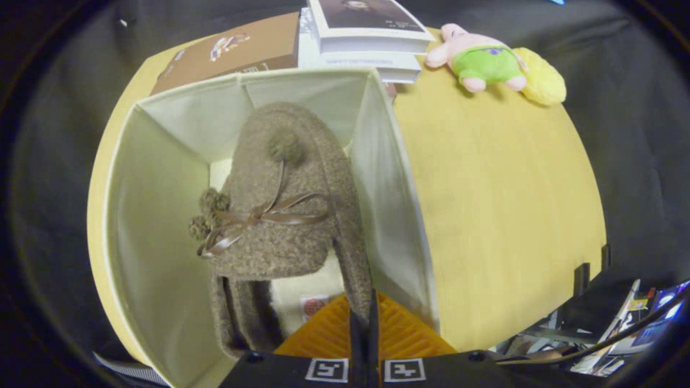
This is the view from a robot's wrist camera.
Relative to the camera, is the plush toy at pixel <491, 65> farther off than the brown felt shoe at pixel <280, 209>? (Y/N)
Y
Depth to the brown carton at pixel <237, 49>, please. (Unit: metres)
The depth is 0.289 m.
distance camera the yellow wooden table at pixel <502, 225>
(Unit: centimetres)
Roughly 30.3 cm from the viewpoint.
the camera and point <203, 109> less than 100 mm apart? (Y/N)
N
